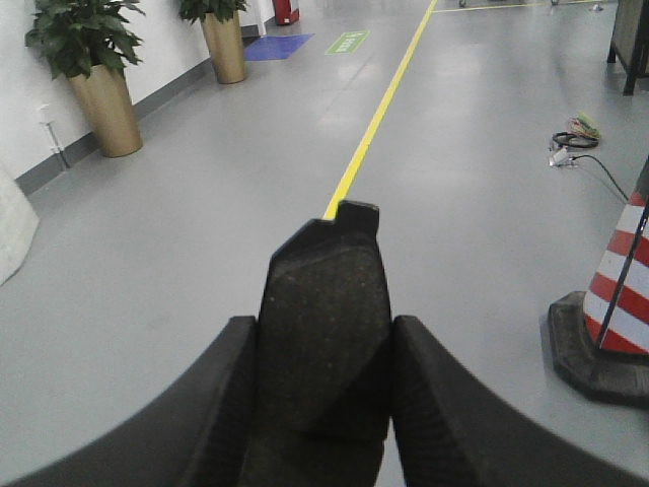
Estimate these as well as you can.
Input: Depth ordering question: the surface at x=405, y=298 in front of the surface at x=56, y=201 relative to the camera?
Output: yep
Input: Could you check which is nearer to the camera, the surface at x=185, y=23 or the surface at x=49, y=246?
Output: Comparing how far the surface at x=185, y=23 and the surface at x=49, y=246 are from the camera, the nearer is the surface at x=49, y=246.
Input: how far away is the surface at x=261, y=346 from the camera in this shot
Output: In camera coordinates, the surface at x=261, y=346 has a depth of 12 cm.
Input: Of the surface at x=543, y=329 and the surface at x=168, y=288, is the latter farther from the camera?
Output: yep
